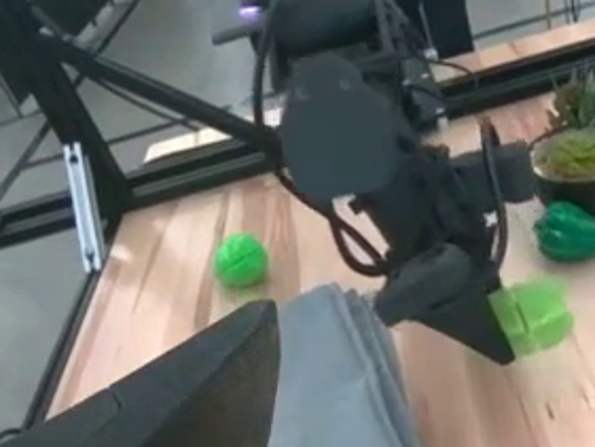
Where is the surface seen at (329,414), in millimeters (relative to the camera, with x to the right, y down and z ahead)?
(24, 136, 498)

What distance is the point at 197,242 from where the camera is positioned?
789mm

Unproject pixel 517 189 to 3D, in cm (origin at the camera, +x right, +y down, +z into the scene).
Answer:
(13.9, -2.1, 42.0)

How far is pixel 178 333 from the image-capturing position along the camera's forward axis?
0.667 m

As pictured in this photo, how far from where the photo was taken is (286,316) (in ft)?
1.931

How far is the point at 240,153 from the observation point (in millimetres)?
891

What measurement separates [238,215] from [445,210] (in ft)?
1.354

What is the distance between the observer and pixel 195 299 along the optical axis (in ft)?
2.301

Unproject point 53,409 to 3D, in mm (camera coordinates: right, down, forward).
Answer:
(-209, 162, 643)

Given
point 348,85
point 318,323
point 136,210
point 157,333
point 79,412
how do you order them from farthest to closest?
1. point 136,210
2. point 157,333
3. point 318,323
4. point 348,85
5. point 79,412

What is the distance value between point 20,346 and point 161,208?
1642mm

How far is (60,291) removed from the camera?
8.253ft

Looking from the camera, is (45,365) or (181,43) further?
(181,43)

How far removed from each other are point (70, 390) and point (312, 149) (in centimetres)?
40.6

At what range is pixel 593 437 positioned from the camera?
1.404ft

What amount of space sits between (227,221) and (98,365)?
0.213 meters

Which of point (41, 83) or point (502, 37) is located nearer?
point (41, 83)

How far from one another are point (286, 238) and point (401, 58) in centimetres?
34.7

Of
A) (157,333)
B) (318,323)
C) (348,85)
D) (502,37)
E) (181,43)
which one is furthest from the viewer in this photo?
(181,43)

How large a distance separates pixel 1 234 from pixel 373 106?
70.4cm

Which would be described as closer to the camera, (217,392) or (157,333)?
(217,392)

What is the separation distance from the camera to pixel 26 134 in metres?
3.778

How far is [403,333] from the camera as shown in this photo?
1.853ft
